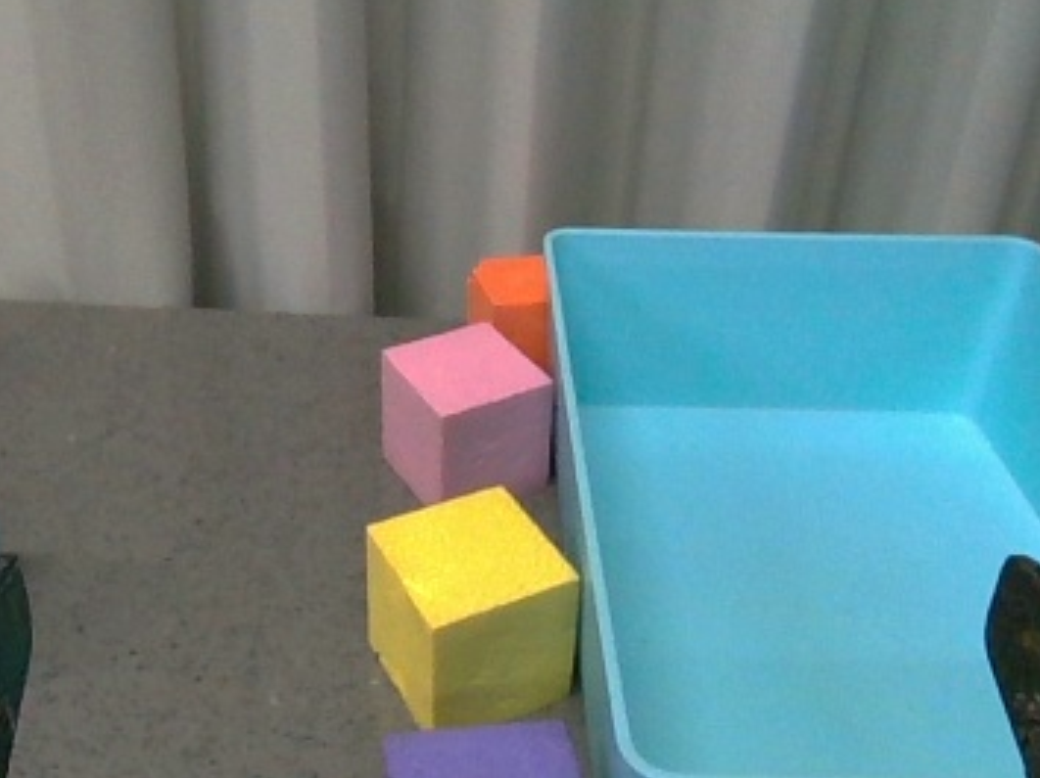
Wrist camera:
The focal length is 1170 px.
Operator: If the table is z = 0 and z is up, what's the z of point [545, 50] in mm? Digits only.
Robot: 163
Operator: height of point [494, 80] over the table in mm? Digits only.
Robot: 141
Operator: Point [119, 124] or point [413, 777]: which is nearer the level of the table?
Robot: point [413, 777]
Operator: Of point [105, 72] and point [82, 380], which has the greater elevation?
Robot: point [105, 72]
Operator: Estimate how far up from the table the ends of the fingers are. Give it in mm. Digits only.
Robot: 283
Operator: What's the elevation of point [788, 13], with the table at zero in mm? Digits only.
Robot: 186
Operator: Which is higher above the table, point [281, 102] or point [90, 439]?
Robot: point [281, 102]
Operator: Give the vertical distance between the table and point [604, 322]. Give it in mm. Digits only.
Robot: 52
